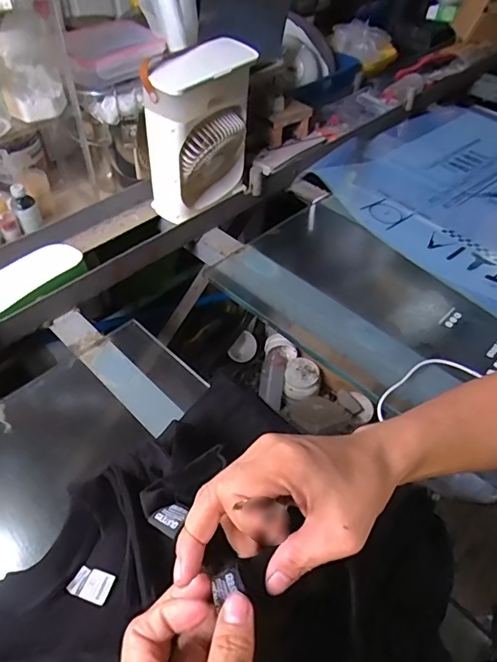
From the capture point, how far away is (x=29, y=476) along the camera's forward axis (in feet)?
1.848

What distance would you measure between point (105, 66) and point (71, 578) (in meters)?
0.718

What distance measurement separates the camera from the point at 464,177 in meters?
1.023

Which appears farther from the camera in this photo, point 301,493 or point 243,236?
point 243,236

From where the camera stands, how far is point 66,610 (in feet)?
1.414

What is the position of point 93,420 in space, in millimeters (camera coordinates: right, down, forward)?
(-204, 119, 616)

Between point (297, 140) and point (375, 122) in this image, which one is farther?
point (375, 122)

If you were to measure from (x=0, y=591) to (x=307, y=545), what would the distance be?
0.336m

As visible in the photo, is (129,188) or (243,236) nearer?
(129,188)

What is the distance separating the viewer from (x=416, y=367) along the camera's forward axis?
65.9 cm

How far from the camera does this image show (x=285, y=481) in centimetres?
26.5

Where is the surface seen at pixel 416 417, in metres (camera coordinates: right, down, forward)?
(0.125, 0.064, 0.345)

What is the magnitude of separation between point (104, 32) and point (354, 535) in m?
0.875

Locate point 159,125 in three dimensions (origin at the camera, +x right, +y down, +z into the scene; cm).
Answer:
(-14.4, -33.4, 75.6)

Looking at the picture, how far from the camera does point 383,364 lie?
693mm

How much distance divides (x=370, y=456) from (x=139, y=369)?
432 mm

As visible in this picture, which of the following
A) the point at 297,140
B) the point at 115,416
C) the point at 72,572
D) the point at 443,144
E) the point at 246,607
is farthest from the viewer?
the point at 443,144

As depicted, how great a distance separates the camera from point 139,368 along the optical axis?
2.175 ft

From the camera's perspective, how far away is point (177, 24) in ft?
2.403

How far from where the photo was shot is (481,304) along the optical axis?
2.442ft

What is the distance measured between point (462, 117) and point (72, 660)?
1.370 metres

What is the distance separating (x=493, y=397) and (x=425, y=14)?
5.555ft

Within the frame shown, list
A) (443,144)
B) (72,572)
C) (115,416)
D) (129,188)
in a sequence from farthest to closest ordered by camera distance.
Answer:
(443,144)
(129,188)
(115,416)
(72,572)
